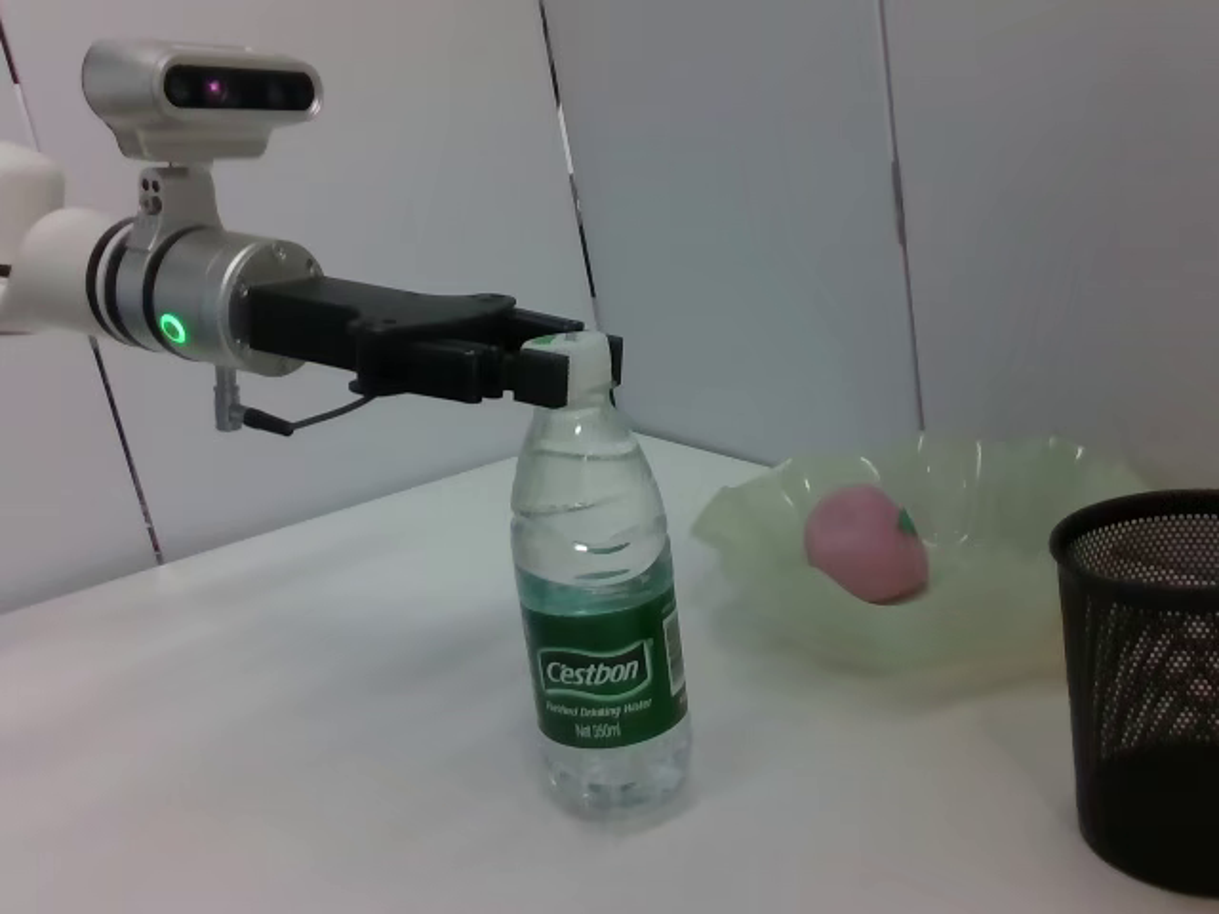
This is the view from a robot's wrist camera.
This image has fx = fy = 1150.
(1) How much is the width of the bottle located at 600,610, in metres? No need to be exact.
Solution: 0.06 metres
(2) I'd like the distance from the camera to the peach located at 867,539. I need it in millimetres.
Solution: 579 millimetres
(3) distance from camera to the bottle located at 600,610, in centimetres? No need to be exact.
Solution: 42 centimetres
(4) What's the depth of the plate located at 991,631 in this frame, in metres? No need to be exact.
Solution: 0.53 metres
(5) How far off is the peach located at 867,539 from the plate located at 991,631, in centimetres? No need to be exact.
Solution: 8 centimetres
